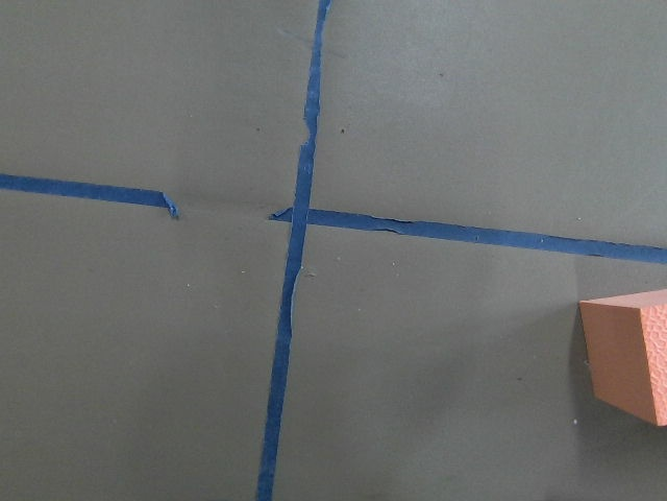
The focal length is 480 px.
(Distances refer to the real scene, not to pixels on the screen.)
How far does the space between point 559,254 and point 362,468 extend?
0.604 feet

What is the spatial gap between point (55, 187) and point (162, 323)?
112 mm

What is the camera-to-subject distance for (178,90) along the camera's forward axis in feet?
1.032

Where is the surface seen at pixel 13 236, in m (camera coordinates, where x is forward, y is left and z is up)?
(0.311, 0.209, 0.008)

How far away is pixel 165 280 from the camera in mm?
309

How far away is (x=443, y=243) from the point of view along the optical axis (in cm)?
30.8

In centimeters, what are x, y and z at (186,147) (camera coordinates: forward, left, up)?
(31.3, 9.7, 6.6)

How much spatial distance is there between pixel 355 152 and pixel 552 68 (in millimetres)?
139

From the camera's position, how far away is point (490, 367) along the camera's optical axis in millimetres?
304

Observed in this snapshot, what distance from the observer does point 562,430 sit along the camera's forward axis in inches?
11.89

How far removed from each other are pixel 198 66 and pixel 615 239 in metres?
0.291

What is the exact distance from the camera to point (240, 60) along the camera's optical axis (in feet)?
1.034

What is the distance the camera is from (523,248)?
1.009 ft

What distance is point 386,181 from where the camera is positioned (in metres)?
0.311

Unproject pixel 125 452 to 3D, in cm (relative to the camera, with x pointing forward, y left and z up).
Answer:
(30.5, 13.2, -12.9)

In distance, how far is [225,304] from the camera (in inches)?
12.13

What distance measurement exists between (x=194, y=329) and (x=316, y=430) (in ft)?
0.329

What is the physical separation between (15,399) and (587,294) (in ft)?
1.217
